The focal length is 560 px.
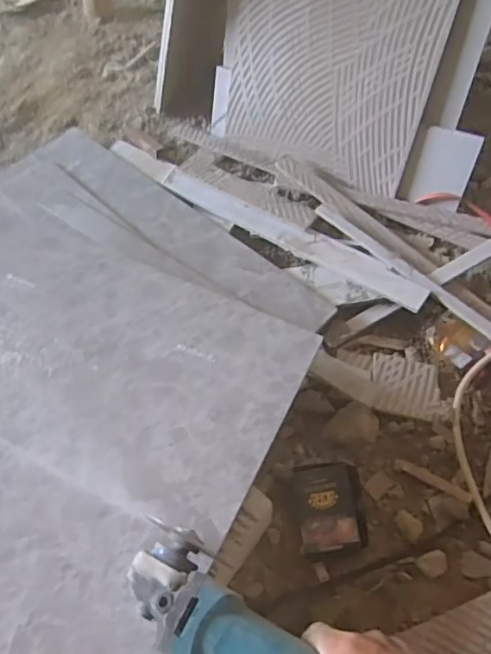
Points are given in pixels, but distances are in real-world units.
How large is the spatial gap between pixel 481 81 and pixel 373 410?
28.76 inches

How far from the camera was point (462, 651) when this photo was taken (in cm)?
56.7

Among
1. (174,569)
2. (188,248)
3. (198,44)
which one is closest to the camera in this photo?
(174,569)

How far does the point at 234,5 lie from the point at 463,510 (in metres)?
0.783

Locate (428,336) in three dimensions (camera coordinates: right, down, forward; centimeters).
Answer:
(25.4, 1.4, 77.1)

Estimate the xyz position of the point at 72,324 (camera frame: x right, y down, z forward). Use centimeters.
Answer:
(-20.1, -0.2, 64.9)

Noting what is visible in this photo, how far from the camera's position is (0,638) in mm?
491

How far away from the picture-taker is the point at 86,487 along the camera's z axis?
0.556 metres

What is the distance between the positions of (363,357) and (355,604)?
0.303 meters

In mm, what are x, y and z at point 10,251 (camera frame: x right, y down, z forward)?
(-297, -95, 707)

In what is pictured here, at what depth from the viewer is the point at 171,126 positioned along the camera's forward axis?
101.0 centimetres

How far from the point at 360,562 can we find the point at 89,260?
47.7 centimetres

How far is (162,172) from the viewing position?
36.35 inches

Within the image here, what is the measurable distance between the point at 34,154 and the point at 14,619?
747mm

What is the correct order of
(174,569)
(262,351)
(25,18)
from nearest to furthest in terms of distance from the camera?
(174,569) < (262,351) < (25,18)

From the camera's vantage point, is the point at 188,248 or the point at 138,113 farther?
the point at 138,113

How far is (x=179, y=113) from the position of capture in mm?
1034

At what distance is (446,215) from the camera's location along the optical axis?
86.3 cm

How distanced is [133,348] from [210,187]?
368 millimetres

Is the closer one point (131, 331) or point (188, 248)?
point (131, 331)

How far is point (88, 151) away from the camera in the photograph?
966 millimetres

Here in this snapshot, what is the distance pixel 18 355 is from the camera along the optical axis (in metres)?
0.631

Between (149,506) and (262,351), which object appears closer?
(149,506)
